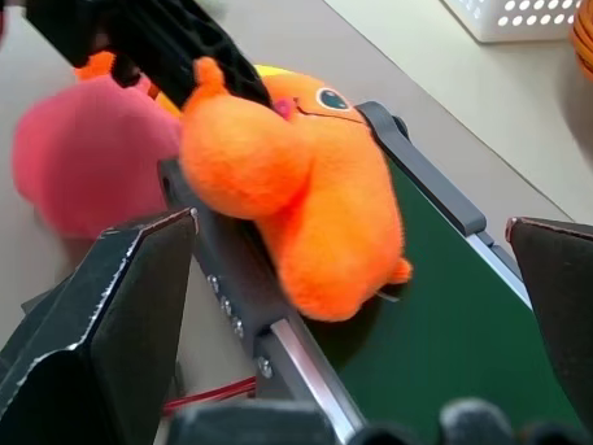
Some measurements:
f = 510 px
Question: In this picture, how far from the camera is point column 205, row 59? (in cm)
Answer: It's 17.4 centimetres away.

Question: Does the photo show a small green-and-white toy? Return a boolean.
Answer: false

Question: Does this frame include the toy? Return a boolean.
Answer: true

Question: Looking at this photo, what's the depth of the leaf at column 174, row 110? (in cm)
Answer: No leaf in view, so I can't say.

